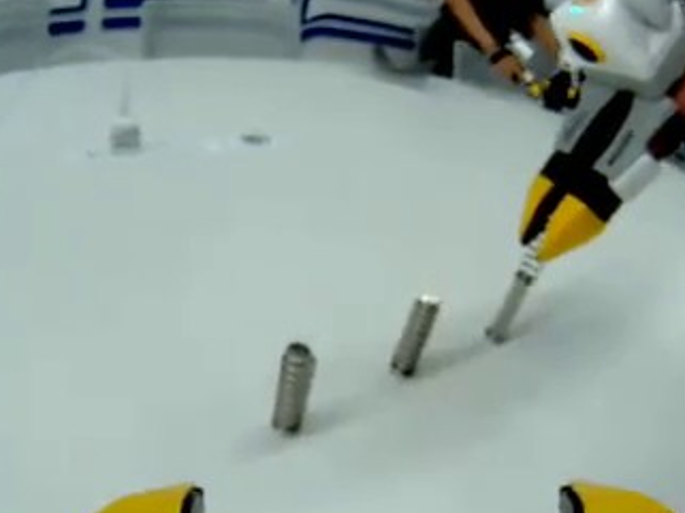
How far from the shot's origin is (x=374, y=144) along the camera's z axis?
63.6 cm

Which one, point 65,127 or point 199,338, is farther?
point 65,127

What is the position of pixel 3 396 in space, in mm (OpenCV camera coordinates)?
(-194, 75, 194)

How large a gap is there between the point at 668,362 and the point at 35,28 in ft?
6.937

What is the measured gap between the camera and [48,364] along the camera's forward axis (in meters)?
0.222

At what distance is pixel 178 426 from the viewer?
0.213 meters

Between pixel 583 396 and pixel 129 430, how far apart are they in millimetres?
296

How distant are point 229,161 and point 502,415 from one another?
38.8cm

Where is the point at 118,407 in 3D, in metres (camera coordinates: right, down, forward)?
(-0.122, 0.079, 0.213)

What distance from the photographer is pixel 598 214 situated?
9.49 inches

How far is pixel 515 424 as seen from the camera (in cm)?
25.3

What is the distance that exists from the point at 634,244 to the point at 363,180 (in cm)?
40.0

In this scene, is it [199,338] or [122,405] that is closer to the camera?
[122,405]

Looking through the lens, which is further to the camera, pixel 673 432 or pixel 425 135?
pixel 425 135

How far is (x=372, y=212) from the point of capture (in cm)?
45.0

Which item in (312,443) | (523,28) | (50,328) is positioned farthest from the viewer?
(523,28)

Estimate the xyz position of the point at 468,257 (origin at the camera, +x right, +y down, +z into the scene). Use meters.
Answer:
(0.118, 0.000, 0.414)

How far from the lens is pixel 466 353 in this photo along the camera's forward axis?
0.301 m

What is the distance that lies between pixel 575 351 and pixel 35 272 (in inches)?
16.64

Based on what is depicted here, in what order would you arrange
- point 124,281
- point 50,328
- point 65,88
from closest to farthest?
point 50,328
point 124,281
point 65,88

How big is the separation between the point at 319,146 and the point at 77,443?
0.473 meters

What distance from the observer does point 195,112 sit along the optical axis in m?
0.623

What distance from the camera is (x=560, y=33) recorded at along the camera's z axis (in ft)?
0.744
